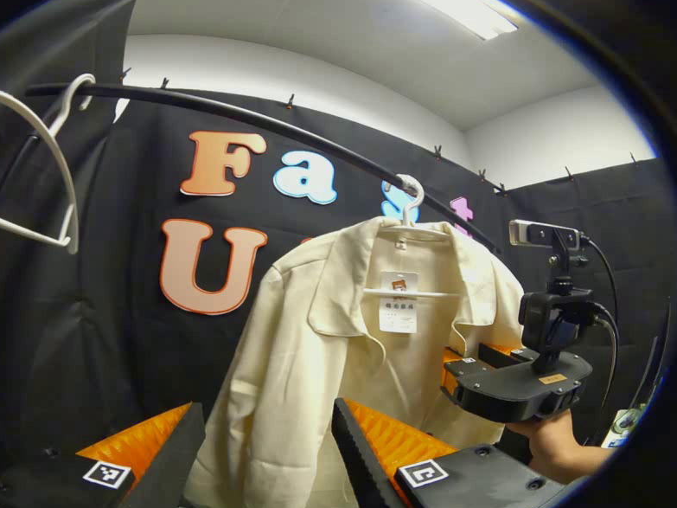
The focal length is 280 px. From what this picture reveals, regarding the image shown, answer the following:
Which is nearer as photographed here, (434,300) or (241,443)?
(241,443)

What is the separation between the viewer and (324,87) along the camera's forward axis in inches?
64.26

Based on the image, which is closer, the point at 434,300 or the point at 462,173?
the point at 434,300

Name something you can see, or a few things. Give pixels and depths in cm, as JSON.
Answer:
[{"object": "rail", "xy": [271, 122], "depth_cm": 26.6}]

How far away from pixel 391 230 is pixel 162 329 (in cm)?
77.7

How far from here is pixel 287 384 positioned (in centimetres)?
25.3

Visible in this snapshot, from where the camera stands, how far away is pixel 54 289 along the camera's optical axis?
461 mm

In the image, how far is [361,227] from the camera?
36.3 cm

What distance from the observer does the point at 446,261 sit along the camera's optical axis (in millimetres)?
371

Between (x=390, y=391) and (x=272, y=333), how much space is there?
173mm

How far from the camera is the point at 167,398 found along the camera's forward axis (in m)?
0.681

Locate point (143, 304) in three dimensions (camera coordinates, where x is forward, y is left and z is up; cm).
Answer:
(71.1, 61.9, -17.6)

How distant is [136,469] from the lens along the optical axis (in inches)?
1.91

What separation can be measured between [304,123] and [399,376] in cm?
109.7

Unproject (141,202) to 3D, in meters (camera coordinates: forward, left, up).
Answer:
(0.757, 0.655, 0.224)

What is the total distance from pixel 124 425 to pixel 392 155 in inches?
64.62

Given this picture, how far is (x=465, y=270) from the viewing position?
0.331m

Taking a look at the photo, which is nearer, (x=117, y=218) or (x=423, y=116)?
(x=117, y=218)
